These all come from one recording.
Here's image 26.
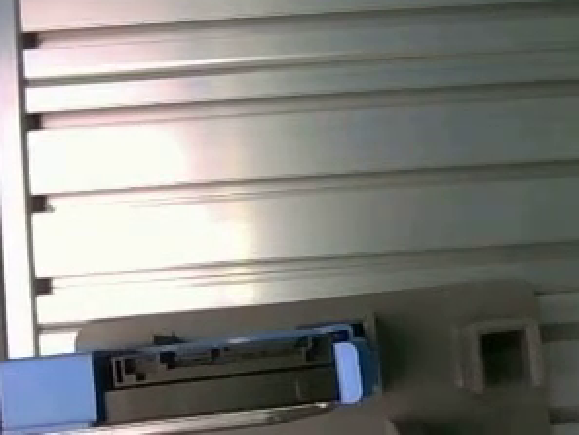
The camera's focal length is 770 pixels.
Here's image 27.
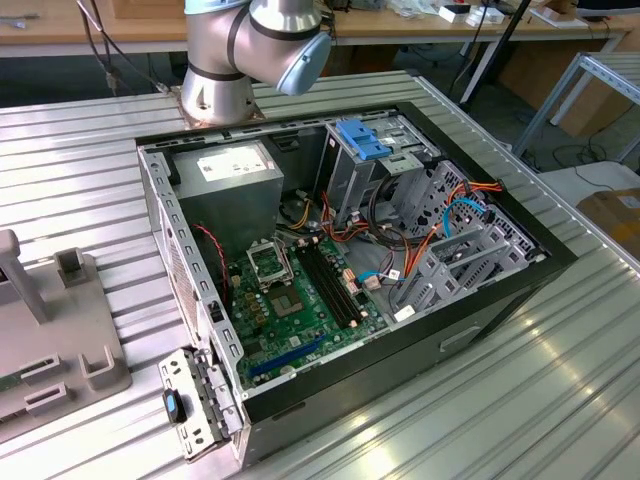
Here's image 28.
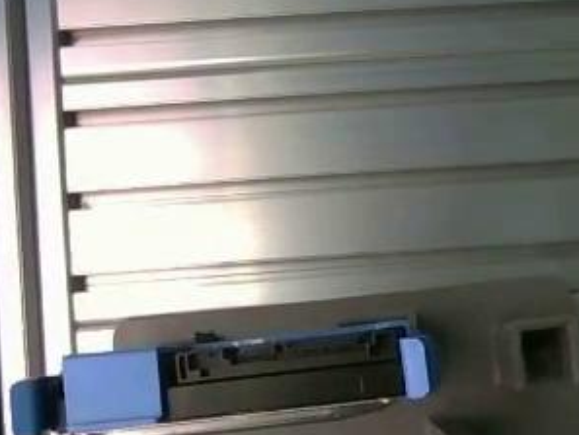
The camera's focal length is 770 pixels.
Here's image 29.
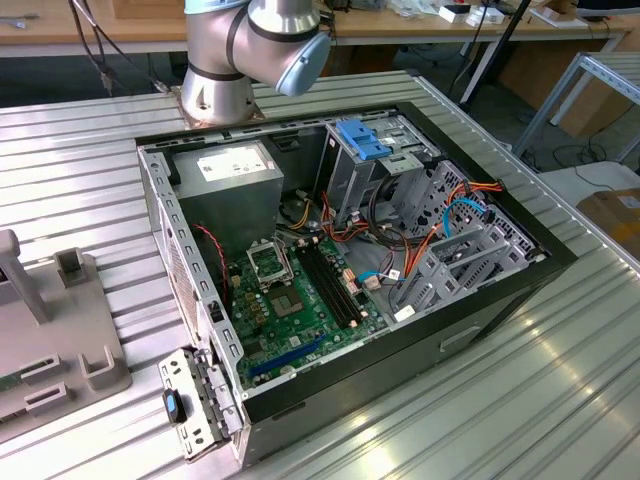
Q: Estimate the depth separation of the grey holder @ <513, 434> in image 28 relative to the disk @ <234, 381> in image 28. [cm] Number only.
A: 13.2
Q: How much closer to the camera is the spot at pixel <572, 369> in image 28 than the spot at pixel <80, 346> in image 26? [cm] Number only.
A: 5.7
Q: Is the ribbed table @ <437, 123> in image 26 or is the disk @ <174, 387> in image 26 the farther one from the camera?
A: ribbed table
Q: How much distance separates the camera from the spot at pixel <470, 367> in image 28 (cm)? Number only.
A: 35.1
